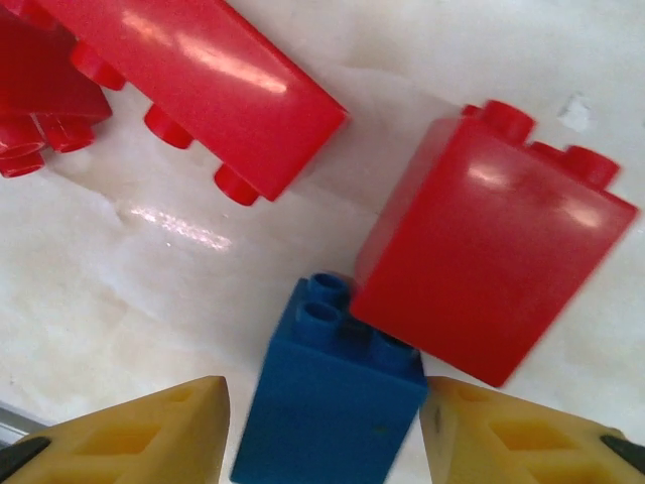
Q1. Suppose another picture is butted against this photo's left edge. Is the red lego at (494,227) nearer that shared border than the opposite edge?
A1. no

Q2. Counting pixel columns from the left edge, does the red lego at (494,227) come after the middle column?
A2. yes

